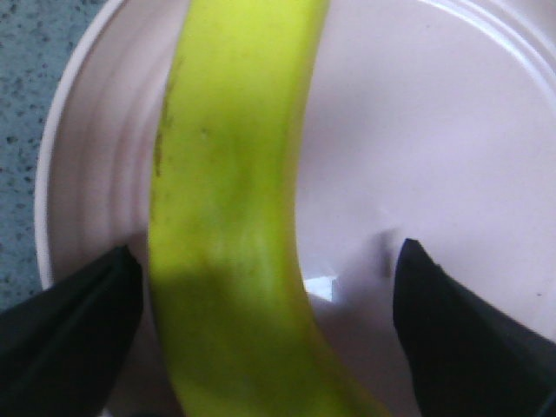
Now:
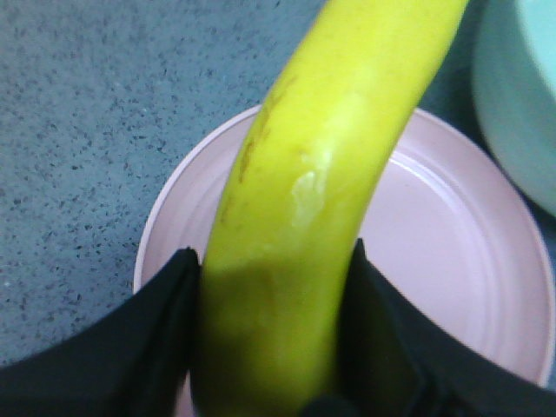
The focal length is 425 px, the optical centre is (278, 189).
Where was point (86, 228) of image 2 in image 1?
[8, 141]
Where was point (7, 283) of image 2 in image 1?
out of view
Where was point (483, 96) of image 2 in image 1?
out of view
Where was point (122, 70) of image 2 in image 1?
out of view
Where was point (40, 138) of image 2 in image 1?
out of view
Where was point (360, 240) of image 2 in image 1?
on the gripper
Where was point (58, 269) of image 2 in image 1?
out of view
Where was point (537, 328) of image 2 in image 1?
out of view
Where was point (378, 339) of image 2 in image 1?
on the gripper
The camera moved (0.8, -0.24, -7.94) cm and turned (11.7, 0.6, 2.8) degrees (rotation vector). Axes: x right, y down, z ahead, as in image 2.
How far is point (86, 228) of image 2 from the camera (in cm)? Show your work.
Match in image 1: (8, 141)
Lens distortion: small
Corrected for the turn = (8, 141) rotated by (-11.7, -0.6, -2.8) degrees = (2, 242)
Parallax in x = 2 - 86 = -84 px
Pixels from centre = 2 - 278 = -276 px
Depth = (focal length * move right - pixels from centre * move ahead) / parallax = (425 * 0.8 - (-276) * (-7.94)) / (-84) = (340 - 2191.44) / (-84) = -1851.44 / (-84) = 22.0 cm
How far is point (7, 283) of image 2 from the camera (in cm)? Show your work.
Match in image 1: out of view, so can't triangulate
Depth by eye: about 20.7 cm
